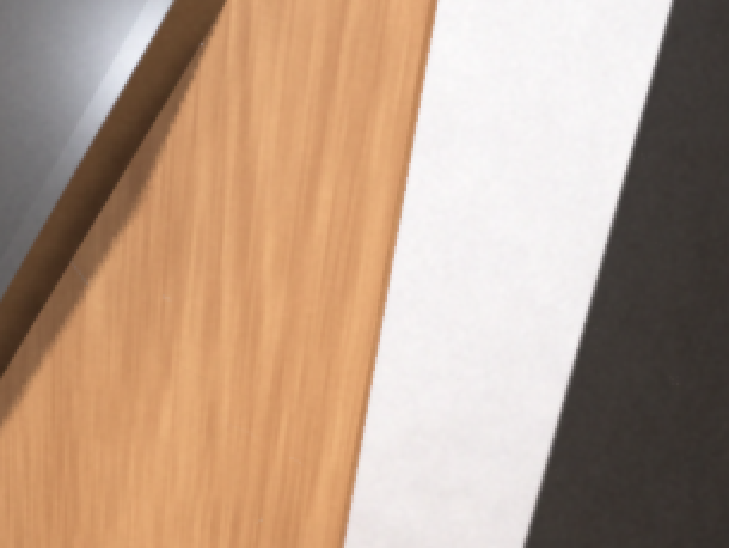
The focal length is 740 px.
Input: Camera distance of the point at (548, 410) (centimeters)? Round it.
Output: 86 cm
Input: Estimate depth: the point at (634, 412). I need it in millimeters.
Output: 688 mm
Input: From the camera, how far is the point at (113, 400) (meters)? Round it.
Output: 0.17 m
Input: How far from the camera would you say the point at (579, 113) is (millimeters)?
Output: 798 mm
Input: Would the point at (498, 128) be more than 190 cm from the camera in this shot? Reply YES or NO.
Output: NO
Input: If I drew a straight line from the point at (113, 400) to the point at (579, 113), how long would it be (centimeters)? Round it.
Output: 71 cm
